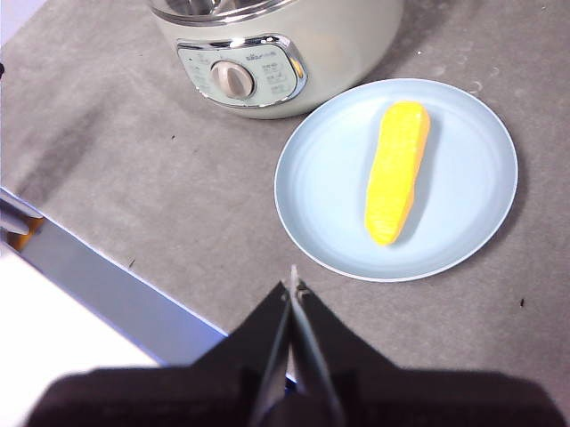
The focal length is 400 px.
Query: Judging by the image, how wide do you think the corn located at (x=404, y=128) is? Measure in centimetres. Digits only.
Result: 3.6
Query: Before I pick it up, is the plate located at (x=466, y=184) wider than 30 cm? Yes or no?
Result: no
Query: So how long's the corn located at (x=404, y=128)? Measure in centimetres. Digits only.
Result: 12.8
